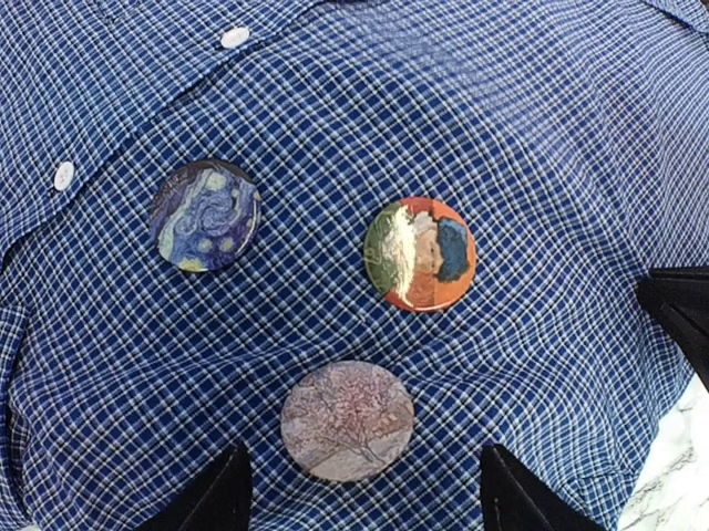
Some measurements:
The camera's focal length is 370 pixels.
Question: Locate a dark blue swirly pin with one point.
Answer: (205, 217)

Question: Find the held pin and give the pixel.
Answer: No held pin in view, so I can't say.

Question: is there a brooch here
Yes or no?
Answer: yes

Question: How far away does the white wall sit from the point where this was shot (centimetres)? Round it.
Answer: There isn't a white wall in this view.

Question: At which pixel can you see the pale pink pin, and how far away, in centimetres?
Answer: (347, 420), 12 centimetres

